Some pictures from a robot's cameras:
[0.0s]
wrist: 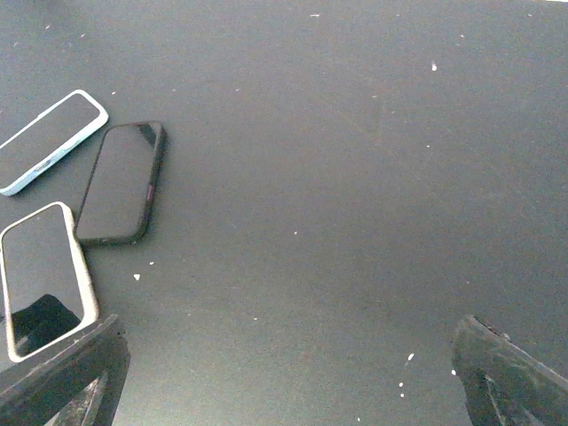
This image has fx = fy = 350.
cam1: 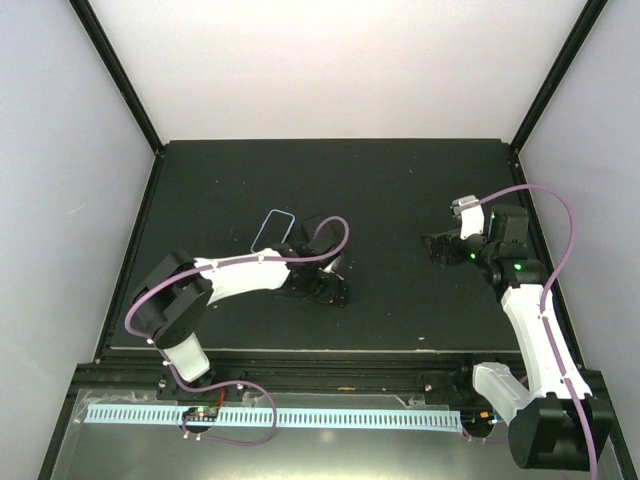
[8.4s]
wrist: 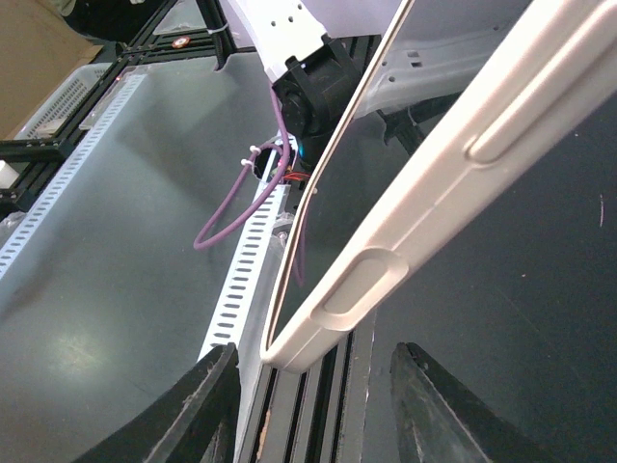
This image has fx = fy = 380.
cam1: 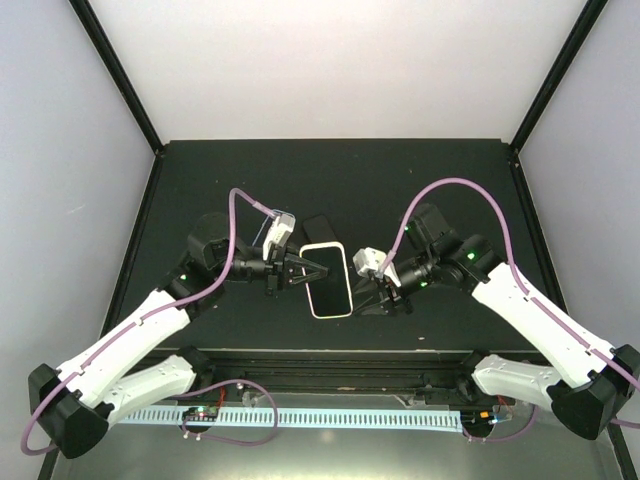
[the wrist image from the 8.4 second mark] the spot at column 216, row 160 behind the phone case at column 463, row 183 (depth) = 51 centimetres
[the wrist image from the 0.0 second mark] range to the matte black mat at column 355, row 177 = 34 centimetres
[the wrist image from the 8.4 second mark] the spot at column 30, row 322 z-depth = 46 centimetres
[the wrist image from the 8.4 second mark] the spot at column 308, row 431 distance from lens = 32 centimetres
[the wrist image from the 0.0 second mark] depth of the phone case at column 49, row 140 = 42 centimetres
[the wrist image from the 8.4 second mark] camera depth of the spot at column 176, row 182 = 55 centimetres
